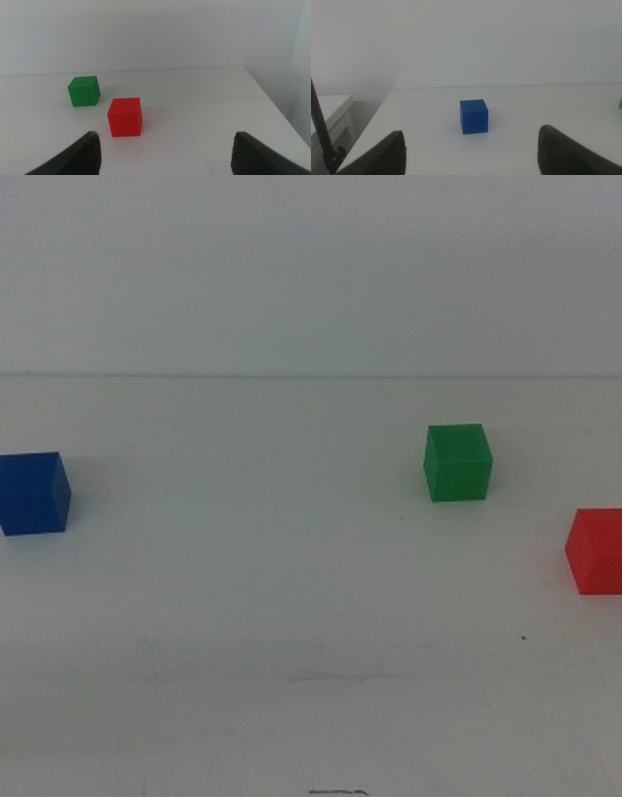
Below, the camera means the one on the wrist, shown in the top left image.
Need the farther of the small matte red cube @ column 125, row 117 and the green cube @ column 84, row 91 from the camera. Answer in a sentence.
Depth comparison of the small matte red cube @ column 125, row 117 and the green cube @ column 84, row 91: the farther is the green cube.

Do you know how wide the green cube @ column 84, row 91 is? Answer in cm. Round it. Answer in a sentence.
The real width of the green cube @ column 84, row 91 is roughly 7 centimetres.

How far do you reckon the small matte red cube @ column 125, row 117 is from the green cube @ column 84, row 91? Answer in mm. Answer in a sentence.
As the crow flies, the small matte red cube @ column 125, row 117 to the green cube @ column 84, row 91 is 151 millimetres.

